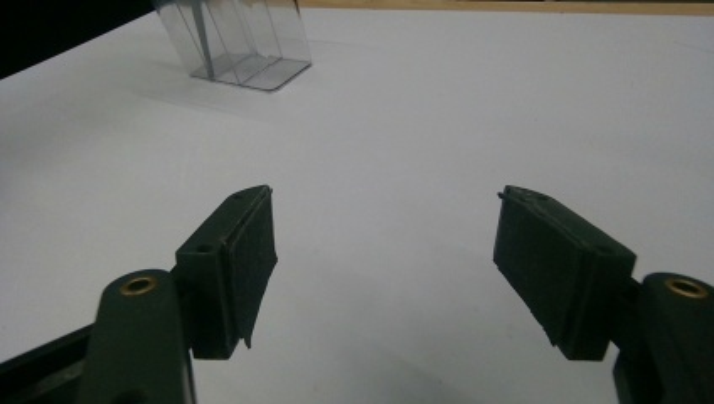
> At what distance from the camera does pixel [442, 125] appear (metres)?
approximately 0.241 m
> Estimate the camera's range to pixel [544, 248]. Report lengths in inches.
approximately 3.2 in
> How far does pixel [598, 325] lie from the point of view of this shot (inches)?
approximately 2.8 in
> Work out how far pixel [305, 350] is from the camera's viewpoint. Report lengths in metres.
approximately 0.146 m
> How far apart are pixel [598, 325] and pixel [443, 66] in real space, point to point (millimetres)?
approximately 266 mm
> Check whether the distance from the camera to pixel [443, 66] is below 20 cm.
no
